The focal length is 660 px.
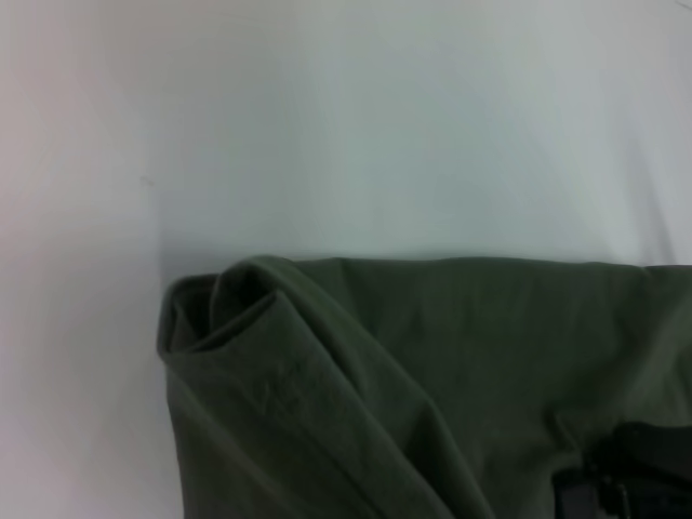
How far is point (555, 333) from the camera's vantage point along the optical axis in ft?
1.25

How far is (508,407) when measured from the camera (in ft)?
1.16

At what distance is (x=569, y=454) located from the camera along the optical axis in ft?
1.16

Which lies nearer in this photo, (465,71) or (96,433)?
(96,433)

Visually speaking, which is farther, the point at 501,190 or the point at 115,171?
the point at 501,190

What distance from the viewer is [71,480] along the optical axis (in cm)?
22.4

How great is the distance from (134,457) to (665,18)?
2.142ft

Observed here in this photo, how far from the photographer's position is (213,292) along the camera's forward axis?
0.833 ft

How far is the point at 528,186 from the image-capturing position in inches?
16.67

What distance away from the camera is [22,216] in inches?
9.02

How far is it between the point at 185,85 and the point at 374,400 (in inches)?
6.17

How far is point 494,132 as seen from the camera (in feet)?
1.36

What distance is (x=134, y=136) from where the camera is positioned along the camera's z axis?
0.26 metres

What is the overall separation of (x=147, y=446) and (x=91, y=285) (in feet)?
0.20

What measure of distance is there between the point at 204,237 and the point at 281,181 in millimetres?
50

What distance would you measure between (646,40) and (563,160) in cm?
23.4

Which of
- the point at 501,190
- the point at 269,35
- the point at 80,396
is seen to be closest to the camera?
the point at 80,396

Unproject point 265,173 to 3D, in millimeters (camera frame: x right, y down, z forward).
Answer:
(-33, -40, 295)

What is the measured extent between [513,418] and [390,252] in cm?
11.2

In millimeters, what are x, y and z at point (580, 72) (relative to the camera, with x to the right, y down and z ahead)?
(184, -146, 507)

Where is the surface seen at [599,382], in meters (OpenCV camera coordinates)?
(0.152, 0.069, 0.386)

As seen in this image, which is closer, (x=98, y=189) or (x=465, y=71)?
(x=98, y=189)

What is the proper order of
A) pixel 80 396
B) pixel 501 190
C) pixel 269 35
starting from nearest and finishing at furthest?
pixel 80 396 < pixel 269 35 < pixel 501 190
